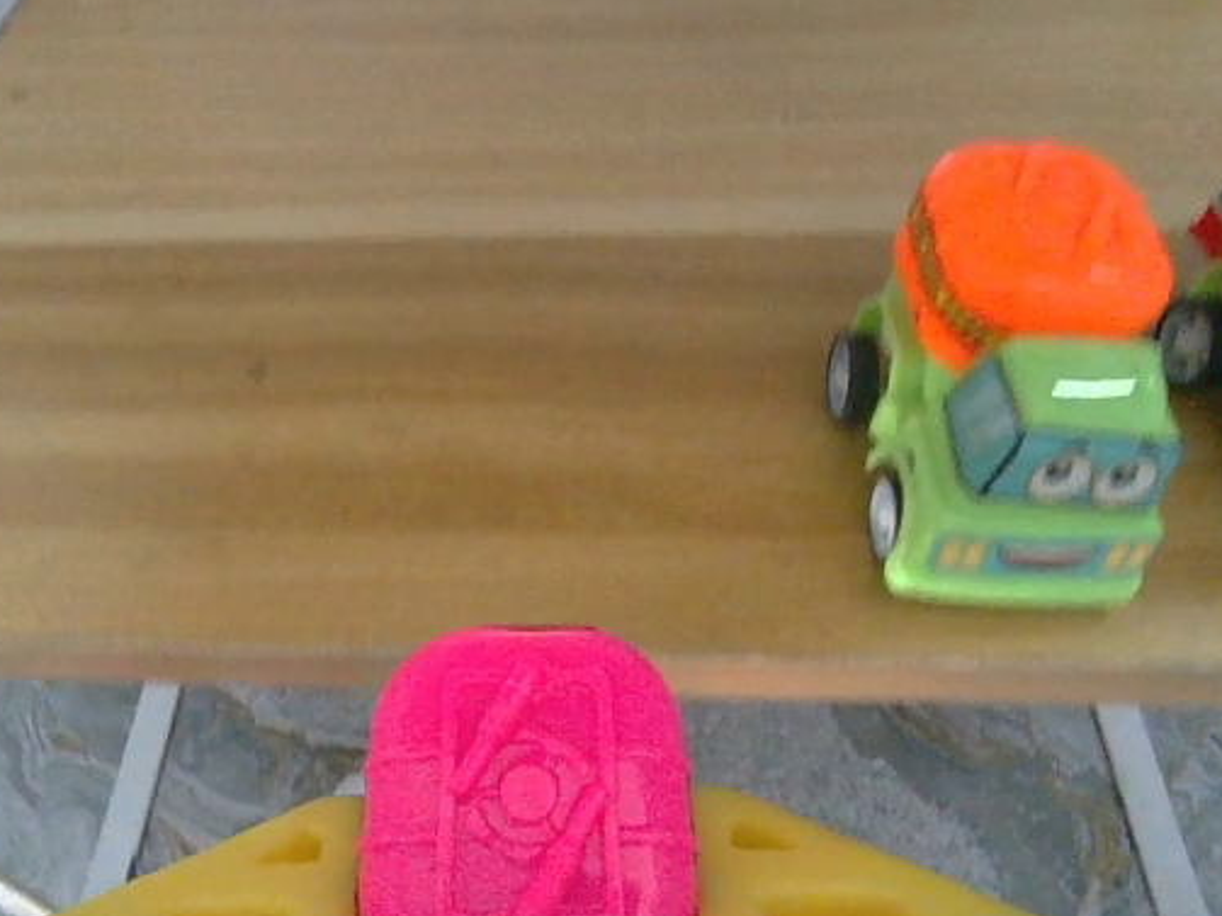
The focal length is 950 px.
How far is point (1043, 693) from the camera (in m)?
0.116
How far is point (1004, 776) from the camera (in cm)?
26.3
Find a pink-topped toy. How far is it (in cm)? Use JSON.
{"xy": [525, 888], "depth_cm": 6.5}
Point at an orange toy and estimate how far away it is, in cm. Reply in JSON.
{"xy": [1028, 236], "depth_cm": 10.7}
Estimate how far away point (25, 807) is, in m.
0.272
